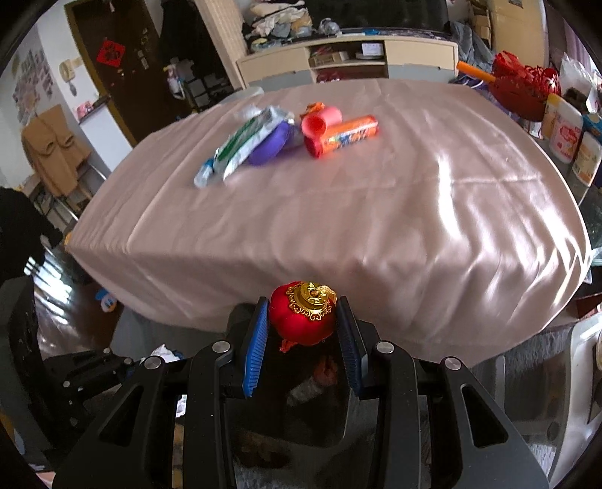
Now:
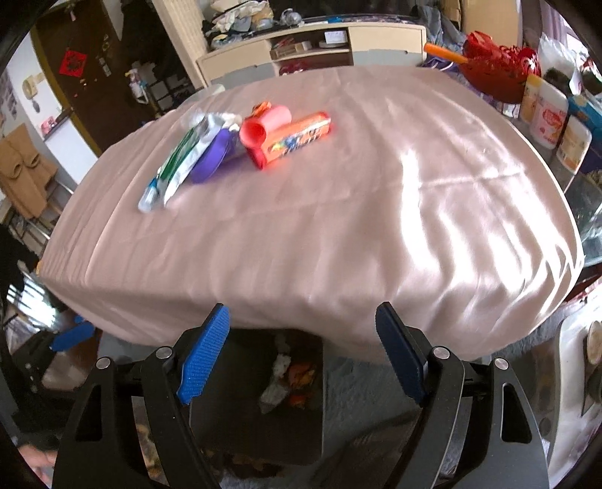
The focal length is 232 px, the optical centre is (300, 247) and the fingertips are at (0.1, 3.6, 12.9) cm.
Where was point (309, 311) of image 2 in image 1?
[361, 272]
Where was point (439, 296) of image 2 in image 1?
[468, 269]
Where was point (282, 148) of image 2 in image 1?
[336, 142]
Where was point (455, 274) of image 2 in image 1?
[481, 251]
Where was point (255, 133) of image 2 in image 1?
[315, 126]
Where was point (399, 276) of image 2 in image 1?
[436, 247]
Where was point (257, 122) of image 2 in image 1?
[318, 116]
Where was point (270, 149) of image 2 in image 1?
[327, 142]
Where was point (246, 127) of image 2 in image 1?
[307, 120]
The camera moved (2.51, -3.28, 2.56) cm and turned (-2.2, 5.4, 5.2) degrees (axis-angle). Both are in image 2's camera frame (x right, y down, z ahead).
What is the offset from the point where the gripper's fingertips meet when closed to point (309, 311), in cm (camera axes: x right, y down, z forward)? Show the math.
In image 1: (361, 272)
Lens distortion: small
Corrected for the turn = (361, 272) rotated by (2.2, -5.4, -5.2) degrees = (340, 258)
Shift in y = 258 - 311 = -53 px
Pixels from centre = 258 - 247 = 11 px
Depth = (focal length * move down - pixels from centre * move ahead) / shift = (232 * (-3.28) - 11 * 2.56) / (-53) = (-760.96 - 28.16) / (-53) = -789.12 / (-53) = 14.9 cm
Right of the camera = (x - centre x) * depth / focal length = (309 - 300) * 14.9 / 232 = 0.6 cm
Down from the camera = (y - centre y) * depth / focal length = (311 - 247) * 14.9 / 232 = 4.1 cm
From the fingertips = (right, down, depth) - fingertips = (0.6, 4.1, 14.9) - (0.1, 3.6, 12.9) = (0.5, 0.5, 2.0) cm
Would closing now pinch that exact spot? no
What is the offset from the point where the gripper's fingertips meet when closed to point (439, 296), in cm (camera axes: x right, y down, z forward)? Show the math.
In image 1: (468, 269)
Lens distortion: too large to triangulate
Estimated depth ≈ 13.0 cm
Right of the camera ≈ 9.1 cm
Down from the camera ≈ 3.2 cm
From the fingertips = (right, down, depth) - fingertips = (9.1, 3.2, 13.0) - (0.1, 3.6, 12.9) = (9.0, -0.4, 0.1) cm
Would closing now pinch that exact spot? no
